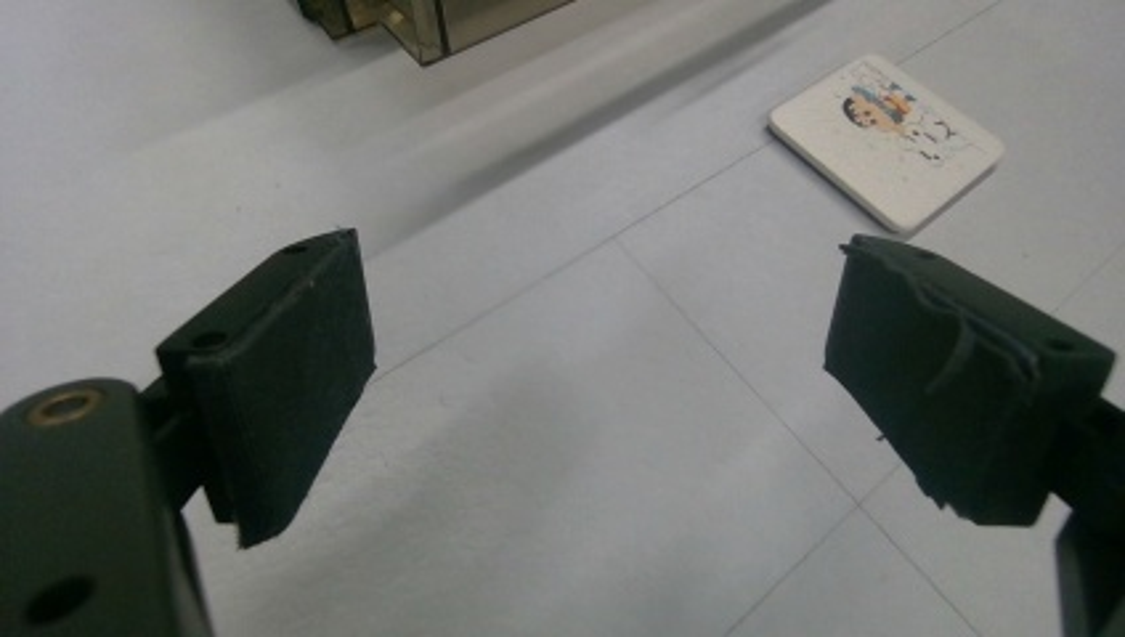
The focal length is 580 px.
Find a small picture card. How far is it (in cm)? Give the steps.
Pixel: (895, 147)
Edge pixels: (821, 83), (956, 194)
Apparent size = √((956 − 821)² + (194 − 83)²) = 175 px
Physical size ≈ 5.6 cm
Distance = focal length × physical size ÷ apparent size = 580 × 5.6 ÷ 175 = 18.6 cm
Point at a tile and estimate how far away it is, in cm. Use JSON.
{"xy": [858, 590], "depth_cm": 12.7}
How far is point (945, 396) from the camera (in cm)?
7.4
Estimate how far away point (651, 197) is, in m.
0.174
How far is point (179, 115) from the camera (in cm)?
17.8
